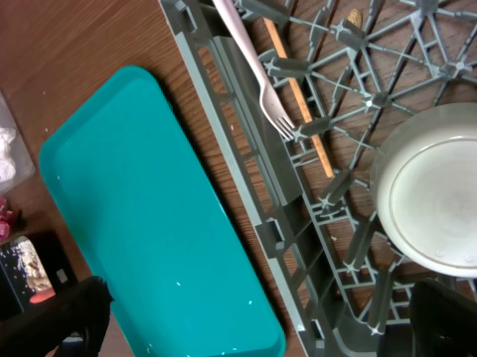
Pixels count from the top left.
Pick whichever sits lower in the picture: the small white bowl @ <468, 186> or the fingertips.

the fingertips

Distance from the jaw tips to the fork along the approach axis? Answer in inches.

9.1

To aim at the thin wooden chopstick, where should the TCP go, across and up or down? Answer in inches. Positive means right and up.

[1.4, 0.6]

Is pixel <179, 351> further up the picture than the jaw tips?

no

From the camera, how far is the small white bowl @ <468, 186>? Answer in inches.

7.4

